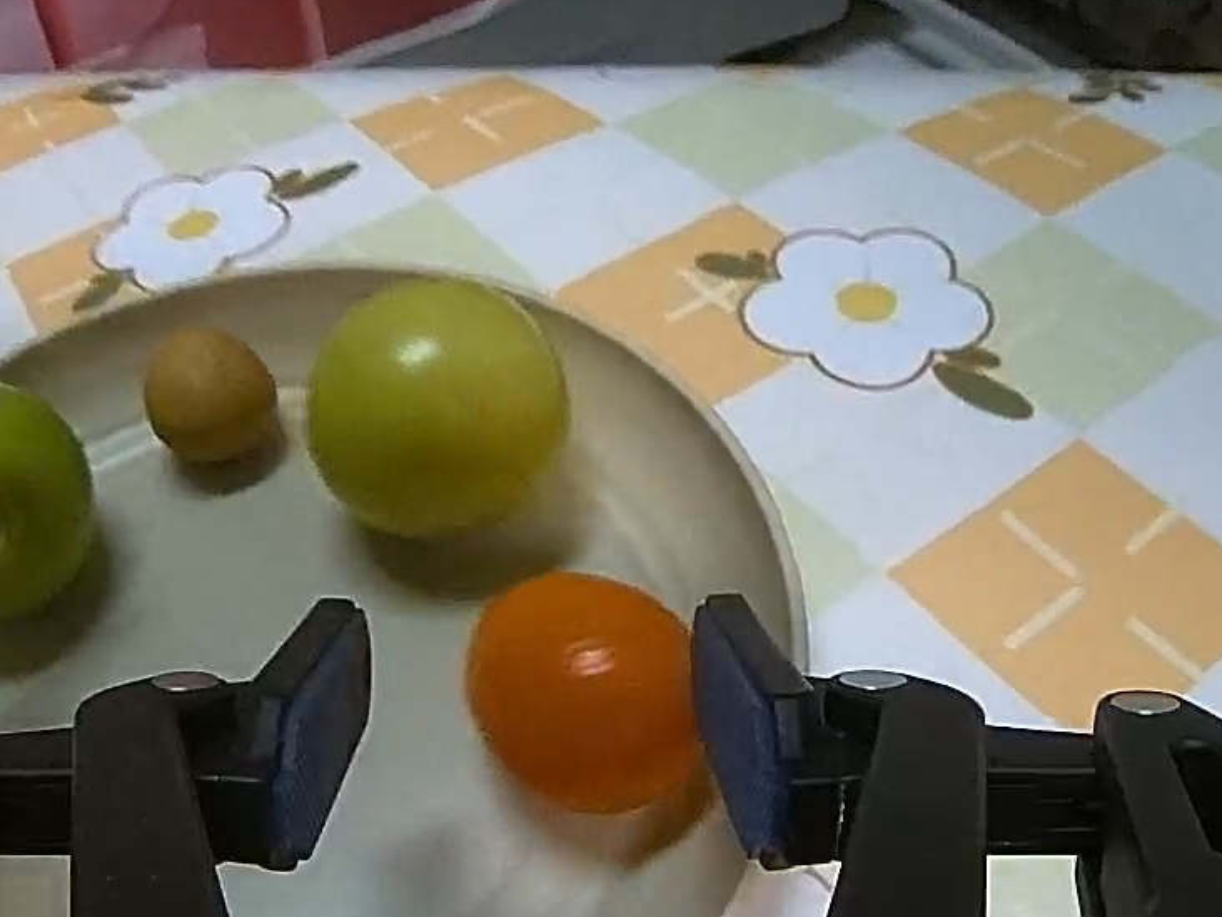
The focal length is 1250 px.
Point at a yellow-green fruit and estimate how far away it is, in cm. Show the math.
Location: (434, 390)
Opposite edges: (308, 408), (568, 408)
Size in the image = 568 - 308 = 260 px
Real size ~ 4.5 cm
Depth = focal length * real size / size in the image = 1250 * 4.5 / 260 = 21.6 cm
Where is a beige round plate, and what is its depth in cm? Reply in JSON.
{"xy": [443, 864], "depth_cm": 18.5}
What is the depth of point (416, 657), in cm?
21.5
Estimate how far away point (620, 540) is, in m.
0.22
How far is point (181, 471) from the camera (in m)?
0.26
